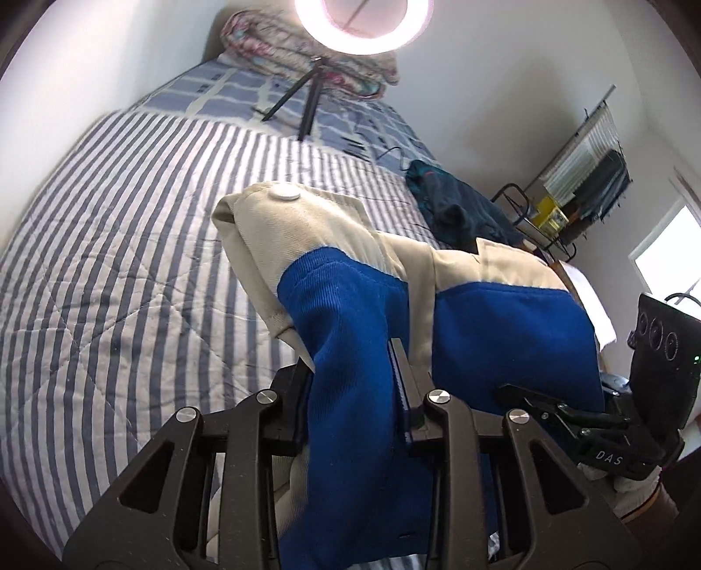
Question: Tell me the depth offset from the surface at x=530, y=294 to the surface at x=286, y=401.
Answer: about -12.3 cm

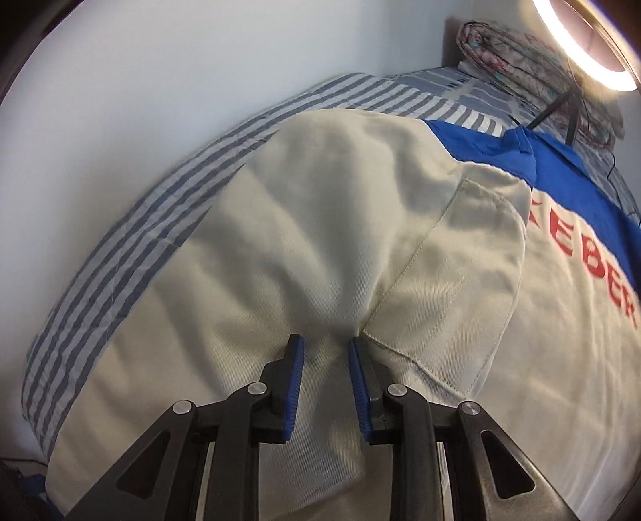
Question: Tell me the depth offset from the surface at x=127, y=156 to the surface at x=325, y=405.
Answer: about -7.5 cm

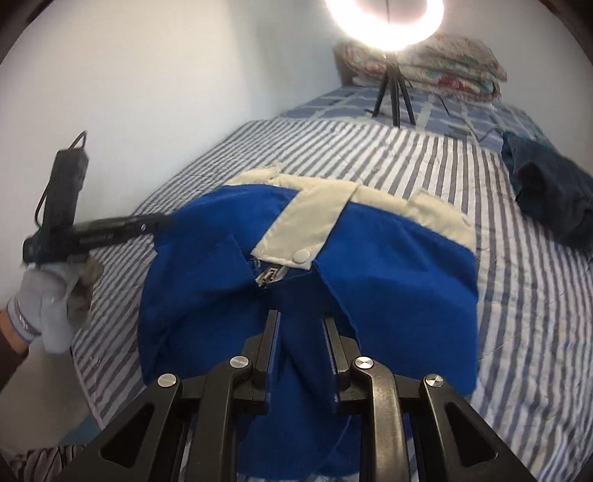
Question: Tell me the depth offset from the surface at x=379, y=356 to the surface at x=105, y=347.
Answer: about 7.1 cm

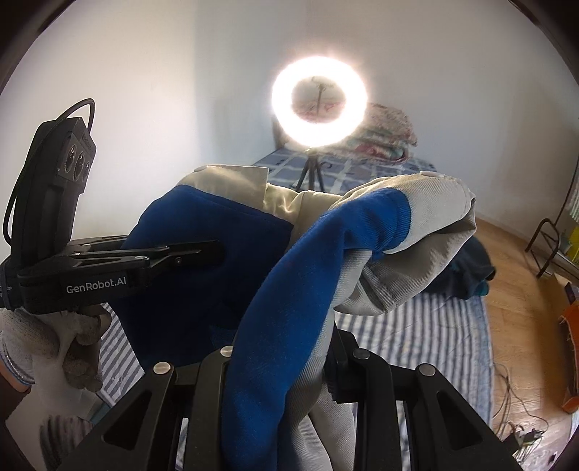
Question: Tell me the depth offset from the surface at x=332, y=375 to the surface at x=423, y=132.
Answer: about 104.1 cm

